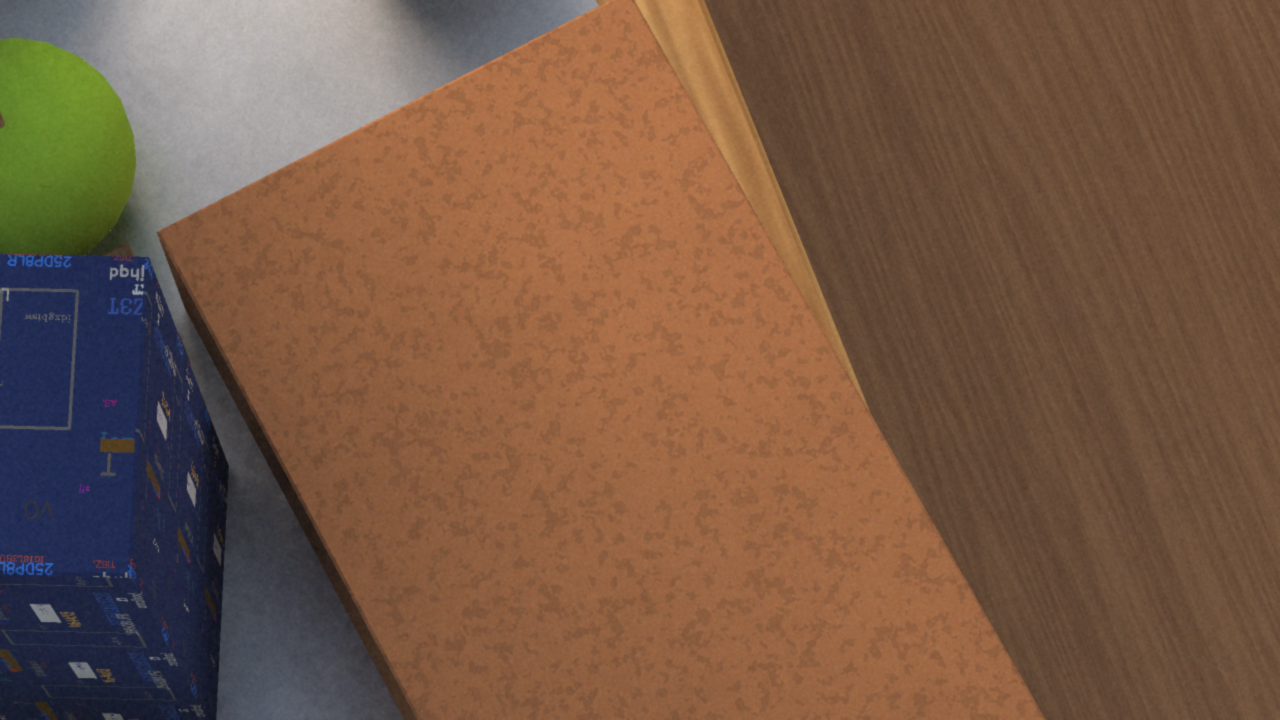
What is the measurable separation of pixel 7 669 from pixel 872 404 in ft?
3.45

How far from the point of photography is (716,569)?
109.3 cm

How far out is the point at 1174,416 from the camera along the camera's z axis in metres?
2.08

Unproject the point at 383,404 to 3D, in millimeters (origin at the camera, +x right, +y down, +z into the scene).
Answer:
(-65, 11, 1103)

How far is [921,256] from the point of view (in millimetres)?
2105

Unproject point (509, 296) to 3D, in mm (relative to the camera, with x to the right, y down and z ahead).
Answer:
(-33, -16, 1111)

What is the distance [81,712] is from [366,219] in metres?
0.15

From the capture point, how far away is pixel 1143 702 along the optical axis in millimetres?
2050

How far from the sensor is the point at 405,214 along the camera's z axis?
1.12 metres

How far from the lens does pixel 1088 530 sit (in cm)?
207.1

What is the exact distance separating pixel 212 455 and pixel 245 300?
4.6 centimetres

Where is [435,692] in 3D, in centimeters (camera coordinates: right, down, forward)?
(-5.1, 8.3, 108.5)

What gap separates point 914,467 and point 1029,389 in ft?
0.22

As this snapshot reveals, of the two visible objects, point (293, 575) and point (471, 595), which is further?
point (293, 575)

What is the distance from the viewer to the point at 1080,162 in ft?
6.95

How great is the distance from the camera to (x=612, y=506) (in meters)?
1.10

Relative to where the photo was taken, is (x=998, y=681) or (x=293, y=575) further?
(x=293, y=575)

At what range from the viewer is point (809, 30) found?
2.13 meters

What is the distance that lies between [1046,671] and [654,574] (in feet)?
3.23

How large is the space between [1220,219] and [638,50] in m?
1.02
